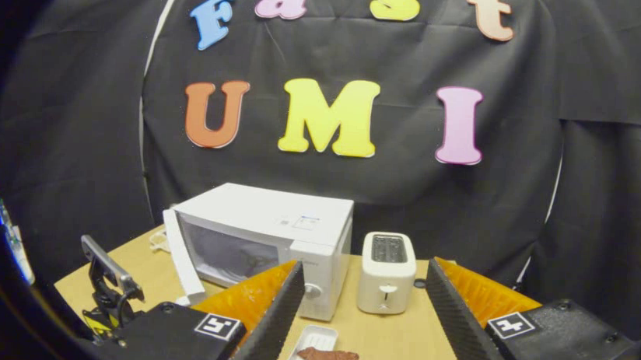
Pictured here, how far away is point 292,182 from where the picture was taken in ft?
3.072

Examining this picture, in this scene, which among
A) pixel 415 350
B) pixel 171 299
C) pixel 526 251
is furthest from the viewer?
pixel 526 251

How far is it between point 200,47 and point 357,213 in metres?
1.070

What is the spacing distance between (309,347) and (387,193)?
62.1 cm

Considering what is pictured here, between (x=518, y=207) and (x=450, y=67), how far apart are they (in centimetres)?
65.1

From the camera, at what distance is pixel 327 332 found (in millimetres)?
437

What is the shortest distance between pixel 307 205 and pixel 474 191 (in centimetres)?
58.6

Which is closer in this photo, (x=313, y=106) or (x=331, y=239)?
(x=331, y=239)

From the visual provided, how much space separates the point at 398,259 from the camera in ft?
1.742

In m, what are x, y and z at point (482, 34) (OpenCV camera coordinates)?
(0.595, -0.632, 0.631)

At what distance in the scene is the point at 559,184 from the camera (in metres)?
0.589

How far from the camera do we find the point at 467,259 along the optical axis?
802 millimetres

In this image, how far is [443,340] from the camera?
393 millimetres

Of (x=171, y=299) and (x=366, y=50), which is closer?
(x=171, y=299)

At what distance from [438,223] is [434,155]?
0.930ft

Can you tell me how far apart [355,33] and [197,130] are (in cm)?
79.2

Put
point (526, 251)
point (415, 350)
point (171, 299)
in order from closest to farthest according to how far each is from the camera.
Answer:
1. point (415, 350)
2. point (171, 299)
3. point (526, 251)

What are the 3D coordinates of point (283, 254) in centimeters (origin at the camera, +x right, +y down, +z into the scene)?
(-7.6, 16.6, 46.6)

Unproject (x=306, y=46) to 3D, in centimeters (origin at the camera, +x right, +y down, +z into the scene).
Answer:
(-7.4, -57.7, 82.3)

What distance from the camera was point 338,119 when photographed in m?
0.860

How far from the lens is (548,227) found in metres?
0.634

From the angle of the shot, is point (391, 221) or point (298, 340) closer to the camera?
point (298, 340)

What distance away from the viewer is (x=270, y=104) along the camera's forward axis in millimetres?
903
